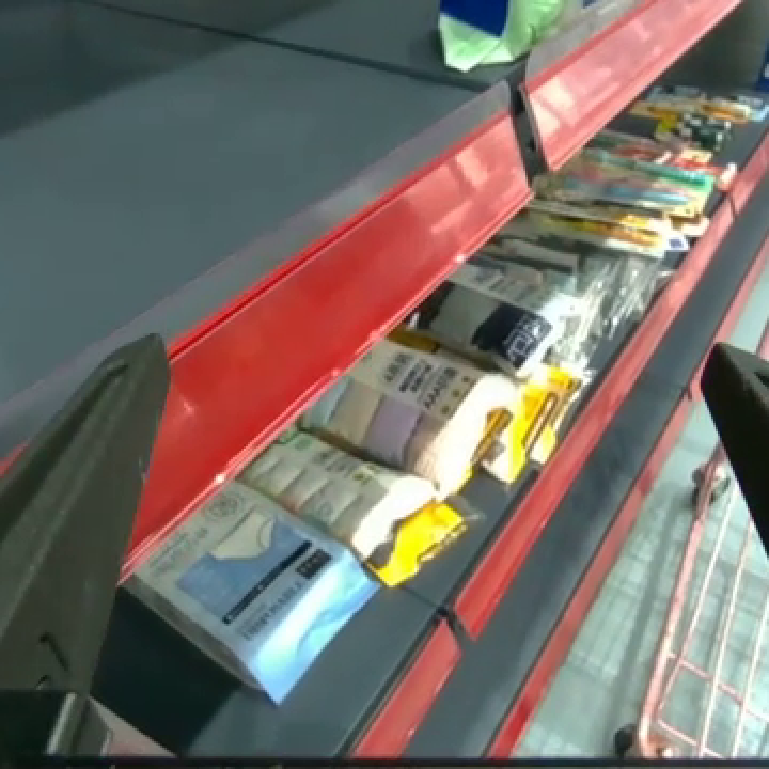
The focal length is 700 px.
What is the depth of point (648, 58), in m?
0.390
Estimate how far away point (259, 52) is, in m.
0.343
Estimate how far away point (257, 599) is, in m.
0.532
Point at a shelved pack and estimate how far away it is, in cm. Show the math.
Position in the image: (253, 584)
Edges: (200, 649), (303, 523)
Span in the image = sqrt((303 - 200)**2 + (649 - 523)**2) = 163 px
Real span ~ 12.4 cm
Distance = focal length * real span / span in the image = 700 * 12.4 / 163 = 53.3 cm
